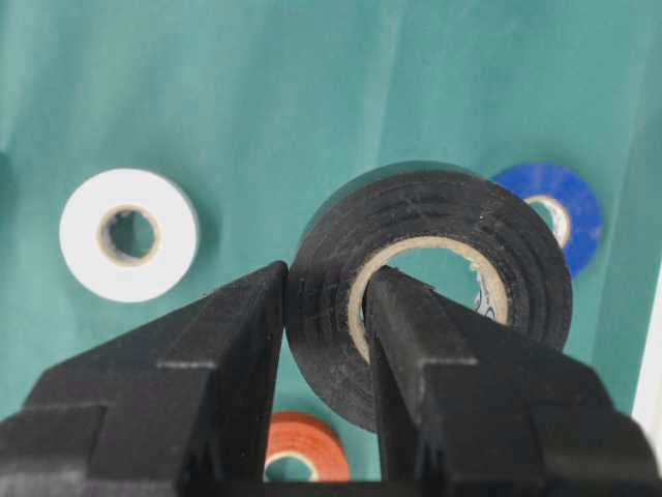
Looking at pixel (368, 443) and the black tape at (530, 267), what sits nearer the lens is the black tape at (530, 267).
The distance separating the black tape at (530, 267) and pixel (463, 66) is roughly 10.4 in.
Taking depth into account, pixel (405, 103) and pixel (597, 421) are 12.7 in apart.
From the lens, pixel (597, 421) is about 3.1 in away.
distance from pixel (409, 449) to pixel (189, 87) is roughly 12.0 in
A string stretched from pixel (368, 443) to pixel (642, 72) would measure 10.7 in.
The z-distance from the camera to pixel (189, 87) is 14.7 in.
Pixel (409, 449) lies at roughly 4.4 in from the camera.
